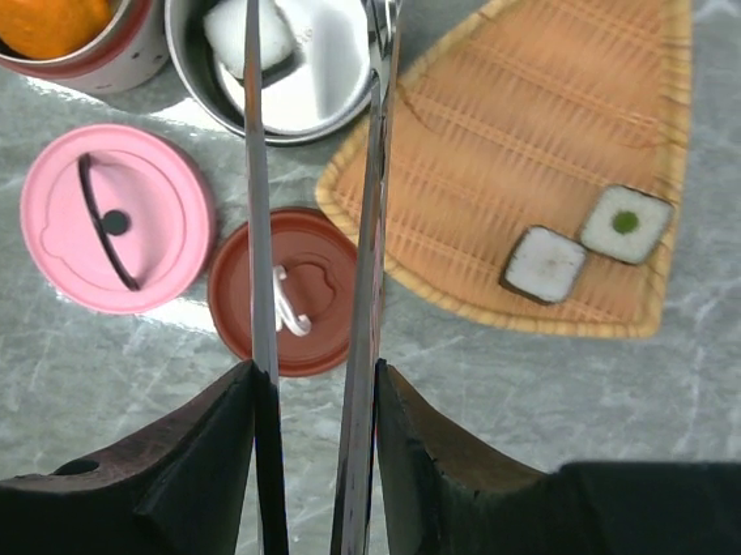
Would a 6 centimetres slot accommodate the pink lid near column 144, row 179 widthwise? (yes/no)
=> no
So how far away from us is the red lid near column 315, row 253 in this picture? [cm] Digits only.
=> 33.7
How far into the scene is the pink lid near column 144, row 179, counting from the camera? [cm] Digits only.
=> 32.3
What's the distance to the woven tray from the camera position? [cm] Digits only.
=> 31.6
